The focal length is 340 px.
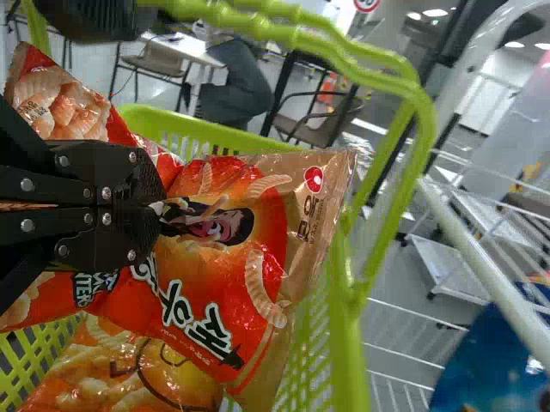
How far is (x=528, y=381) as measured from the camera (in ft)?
0.87

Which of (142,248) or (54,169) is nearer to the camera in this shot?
(54,169)

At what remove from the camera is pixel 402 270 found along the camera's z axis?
206.8 cm

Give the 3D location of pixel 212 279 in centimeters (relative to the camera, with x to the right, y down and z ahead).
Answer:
(-3.5, 4.0, 18.0)

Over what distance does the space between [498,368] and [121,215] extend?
32.4cm

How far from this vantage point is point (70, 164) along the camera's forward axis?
0.12m

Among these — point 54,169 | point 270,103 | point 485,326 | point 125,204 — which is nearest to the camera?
point 54,169

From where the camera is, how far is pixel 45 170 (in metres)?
0.11

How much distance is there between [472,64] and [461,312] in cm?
188.8

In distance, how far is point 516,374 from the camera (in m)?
0.27

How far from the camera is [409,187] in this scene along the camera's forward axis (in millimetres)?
219

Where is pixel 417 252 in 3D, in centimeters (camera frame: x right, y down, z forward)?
(93.0, 32.9, 227.2)

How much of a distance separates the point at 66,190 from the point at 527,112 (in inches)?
97.85

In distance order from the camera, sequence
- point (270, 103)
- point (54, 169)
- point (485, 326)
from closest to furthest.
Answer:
point (54, 169) < point (485, 326) < point (270, 103)

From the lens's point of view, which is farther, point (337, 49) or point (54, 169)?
point (337, 49)

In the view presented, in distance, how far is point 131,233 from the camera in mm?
148

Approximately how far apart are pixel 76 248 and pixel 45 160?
32 mm

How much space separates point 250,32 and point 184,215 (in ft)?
0.37

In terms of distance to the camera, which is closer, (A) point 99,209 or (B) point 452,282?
(A) point 99,209

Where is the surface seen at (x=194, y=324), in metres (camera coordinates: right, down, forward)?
(-0.046, 0.066, 0.184)

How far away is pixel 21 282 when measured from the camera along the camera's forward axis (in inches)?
4.01

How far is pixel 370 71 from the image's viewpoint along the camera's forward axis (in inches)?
8.13

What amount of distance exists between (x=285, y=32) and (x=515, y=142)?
237.8 centimetres
